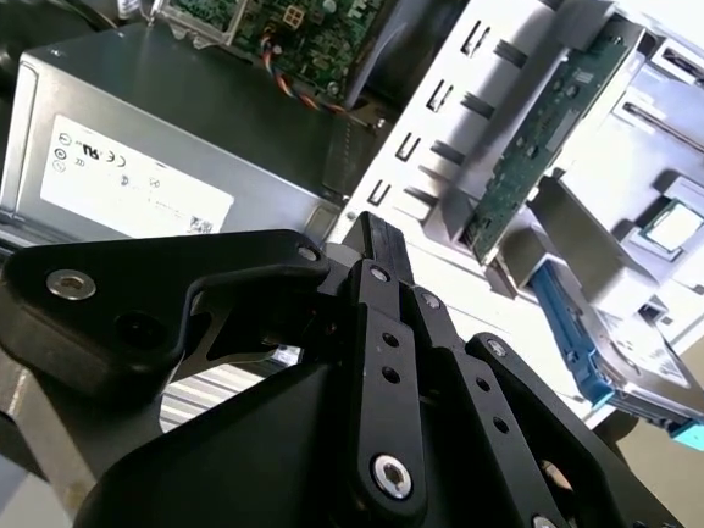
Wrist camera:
Between the spot at (61, 428) and the spot at (474, 323), the lens is nearest to the spot at (61, 428).
Relative to the camera, the spot at (538, 265) sits at a depth of 14 in.
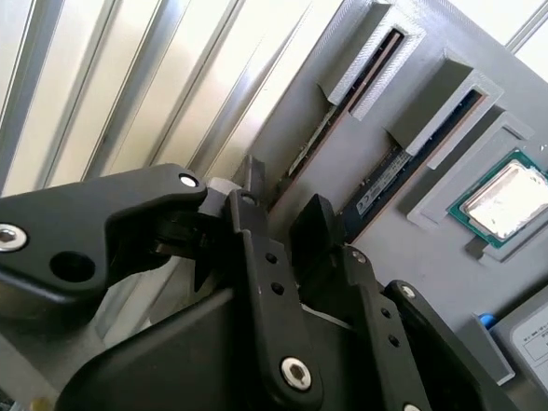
Between the spot at (103, 34) and the spot at (203, 171), the lens is nearest to the spot at (103, 34).
Relative to the camera, the spot at (130, 102) sits at a depth of 6 in.
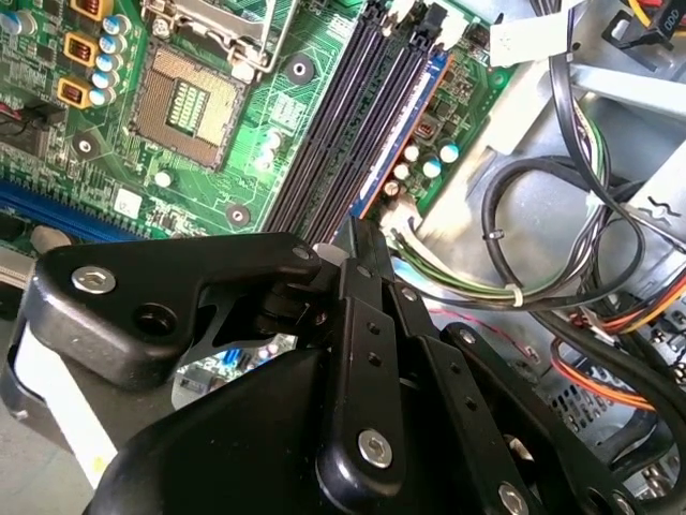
Between the spot at (259, 337) and the spot at (158, 298), the lens is nearest to the spot at (158, 298).
Relative to the camera, the spot at (174, 75) sits at a depth of 7 in.
